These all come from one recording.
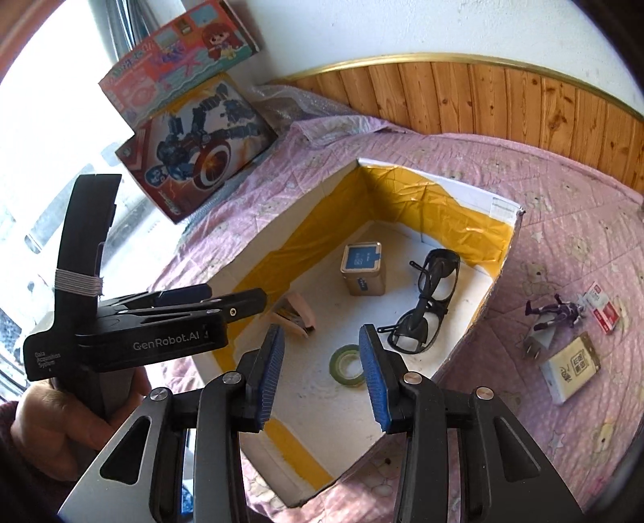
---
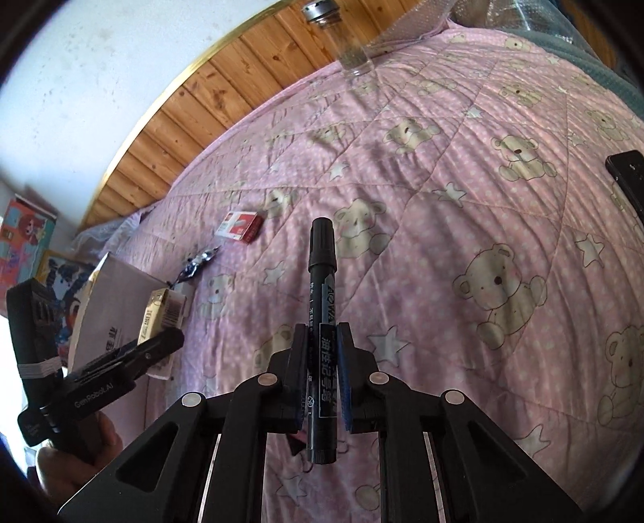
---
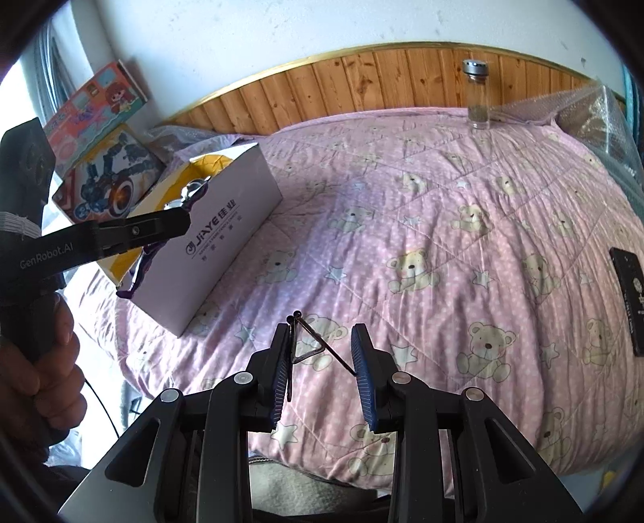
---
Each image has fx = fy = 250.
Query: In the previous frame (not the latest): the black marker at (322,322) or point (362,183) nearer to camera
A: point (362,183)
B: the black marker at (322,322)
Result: B
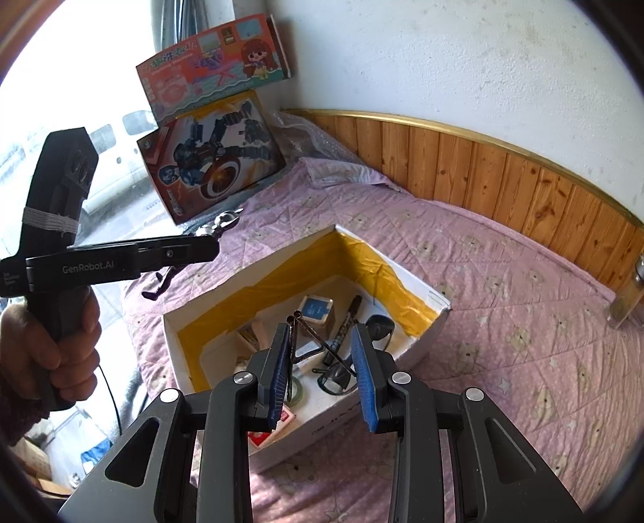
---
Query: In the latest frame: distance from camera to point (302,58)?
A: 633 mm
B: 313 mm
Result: A
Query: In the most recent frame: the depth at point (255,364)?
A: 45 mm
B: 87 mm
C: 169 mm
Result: B
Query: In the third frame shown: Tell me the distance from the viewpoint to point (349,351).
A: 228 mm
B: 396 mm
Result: A
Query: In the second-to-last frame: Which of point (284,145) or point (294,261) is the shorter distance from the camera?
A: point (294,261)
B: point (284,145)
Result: A
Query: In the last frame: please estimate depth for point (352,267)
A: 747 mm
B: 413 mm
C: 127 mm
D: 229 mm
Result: B
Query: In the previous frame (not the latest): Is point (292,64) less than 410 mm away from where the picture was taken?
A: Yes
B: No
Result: B
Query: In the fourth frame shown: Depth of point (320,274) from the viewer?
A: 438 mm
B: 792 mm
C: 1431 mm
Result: A
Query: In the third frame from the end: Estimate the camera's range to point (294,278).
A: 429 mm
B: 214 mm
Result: B
